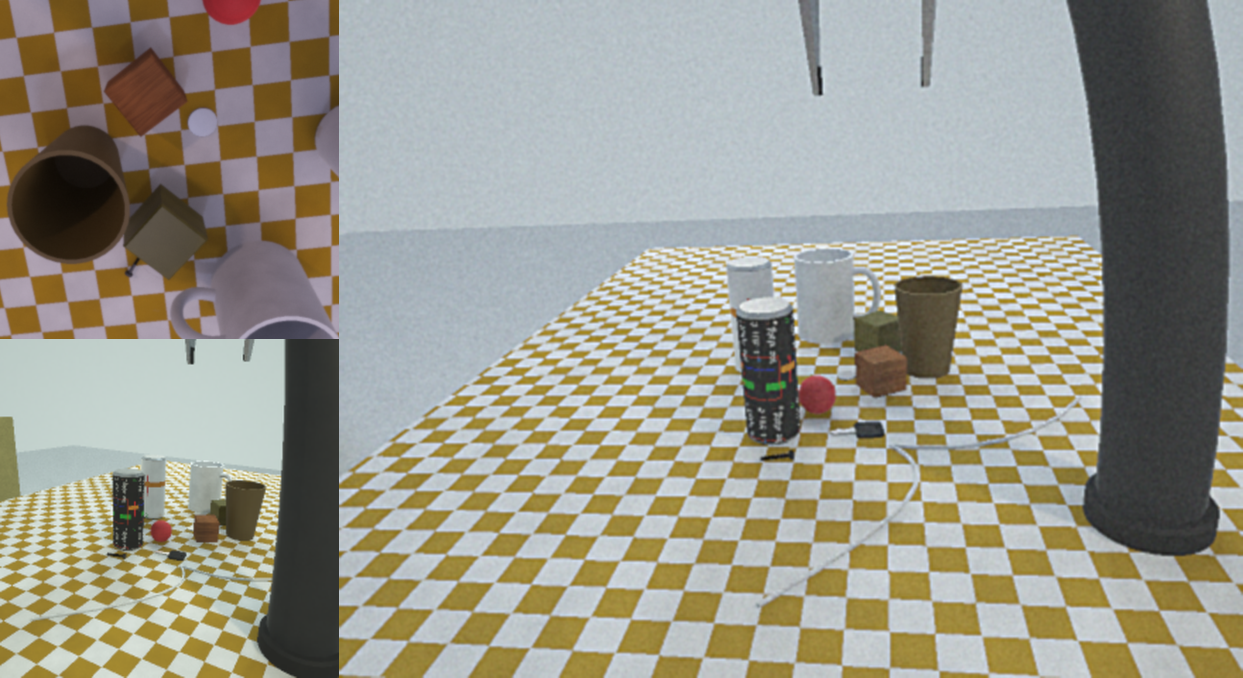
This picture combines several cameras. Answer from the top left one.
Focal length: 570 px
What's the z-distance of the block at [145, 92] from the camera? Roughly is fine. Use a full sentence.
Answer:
The camera sees the block at [145, 92] at a depth of 15in.
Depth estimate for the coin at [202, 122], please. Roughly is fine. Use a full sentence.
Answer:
The coin at [202, 122] is at a depth of 17in.
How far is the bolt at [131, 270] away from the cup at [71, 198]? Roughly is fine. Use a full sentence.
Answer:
The actual distance between the bolt at [131, 270] and the cup at [71, 198] is close to 3in.
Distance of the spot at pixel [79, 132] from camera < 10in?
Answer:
No
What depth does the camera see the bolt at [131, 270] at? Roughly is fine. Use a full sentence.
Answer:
The bolt at [131, 270] is at a depth of 18in.
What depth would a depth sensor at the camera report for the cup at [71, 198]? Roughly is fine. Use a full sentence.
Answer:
The cup at [71, 198] appears at a camera distance of 17in.
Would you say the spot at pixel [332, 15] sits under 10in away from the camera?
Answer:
No
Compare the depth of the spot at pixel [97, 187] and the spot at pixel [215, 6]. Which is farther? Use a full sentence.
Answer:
Out of the spot at pixel [97, 187] and the spot at pixel [215, 6], the one further from the camera is the spot at pixel [97, 187].
